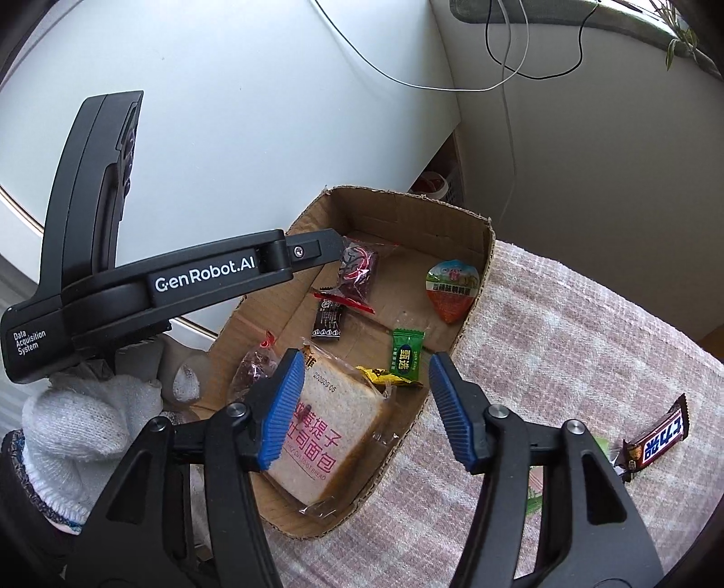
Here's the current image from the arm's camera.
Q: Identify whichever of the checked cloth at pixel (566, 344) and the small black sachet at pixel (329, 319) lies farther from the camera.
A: The small black sachet.
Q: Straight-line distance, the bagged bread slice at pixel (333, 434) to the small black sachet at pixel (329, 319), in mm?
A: Somewhere around 111 millimeters.
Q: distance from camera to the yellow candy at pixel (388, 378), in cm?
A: Looks like 19.4 centimeters.
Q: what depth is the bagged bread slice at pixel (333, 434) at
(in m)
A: Roughly 0.160 meters.
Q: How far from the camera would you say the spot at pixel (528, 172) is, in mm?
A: I'd estimate 495 millimeters.
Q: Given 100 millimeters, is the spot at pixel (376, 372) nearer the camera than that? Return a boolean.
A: false
